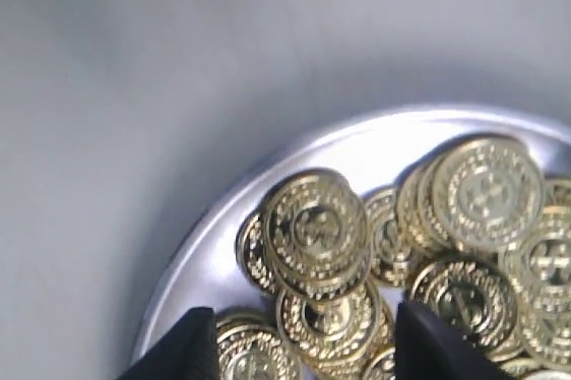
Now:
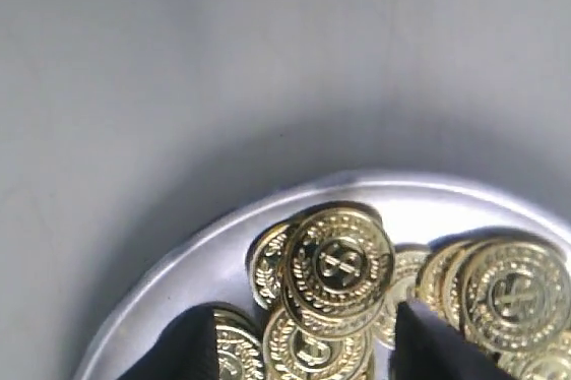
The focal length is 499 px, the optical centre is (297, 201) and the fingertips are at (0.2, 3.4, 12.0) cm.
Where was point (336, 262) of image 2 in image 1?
[312, 229]
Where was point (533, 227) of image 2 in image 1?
[482, 125]
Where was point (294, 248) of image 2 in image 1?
[269, 231]
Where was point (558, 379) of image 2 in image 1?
[561, 254]
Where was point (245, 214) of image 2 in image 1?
[217, 215]
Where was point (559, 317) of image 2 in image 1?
[534, 197]
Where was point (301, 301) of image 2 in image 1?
[296, 276]
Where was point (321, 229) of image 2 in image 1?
[287, 204]
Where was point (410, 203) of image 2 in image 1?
[361, 148]
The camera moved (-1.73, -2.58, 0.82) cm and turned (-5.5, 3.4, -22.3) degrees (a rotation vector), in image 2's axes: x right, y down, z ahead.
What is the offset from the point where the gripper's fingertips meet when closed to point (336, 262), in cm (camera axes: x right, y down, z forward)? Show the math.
Match in image 1: (312, 229)
Lens distortion: small
Corrected for the turn = (312, 229) rotated by (5.5, -3.4, 22.3) degrees = (281, 180)
Disparity in y = 180 - 262 = -82 px
Pixels from centre = 180 - 201 = -21 px
Depth = (focal length * move down - pixels from centre * move ahead) / disparity = (499 * (-2.58) - (-21) * 0.82) / (-82) = (-1287.42 - (-17.22)) / (-82) = -1270.2 / (-82) = 15.5 cm
Right of the camera = (x - centre x) * depth / focal length = (336 - 297) * 15.5 / 499 = 1.2 cm
Down from the camera = (y - centre y) * depth / focal length = (262 - 201) * 15.5 / 499 = 1.9 cm
Offset = (right, down, depth) - fingertips = (1.2, 1.9, 15.5) - (0.2, 3.4, 12.0) = (1.0, -1.5, 3.5) cm
Between the fingers? no
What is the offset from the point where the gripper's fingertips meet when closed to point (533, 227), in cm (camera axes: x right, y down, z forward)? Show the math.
Match in image 1: (482, 125)
Lens distortion: small
Corrected for the turn = (482, 125) rotated by (5.5, -3.4, 22.3) degrees = (476, 149)
Disparity in y = 149 - 227 = -78 px
Pixels from centre = 149 - 201 = -52 px
Depth = (focal length * move down - pixels from centre * move ahead) / disparity = (499 * (-2.58) - (-52) * 0.82) / (-78) = (-1287.42 - (-42.64)) / (-78) = -1244.78 / (-78) = 16.0 cm
Right of the camera = (x - centre x) * depth / focal length = (533 - 297) * 16.0 / 499 = 7.6 cm
Down from the camera = (y - centre y) * depth / focal length = (227 - 201) * 16.0 / 499 = 0.8 cm
Offset = (right, down, depth) - fingertips = (7.6, 0.8, 16.0) - (0.2, 3.4, 12.0) = (7.4, -2.6, 4.0) cm
Between the fingers? no
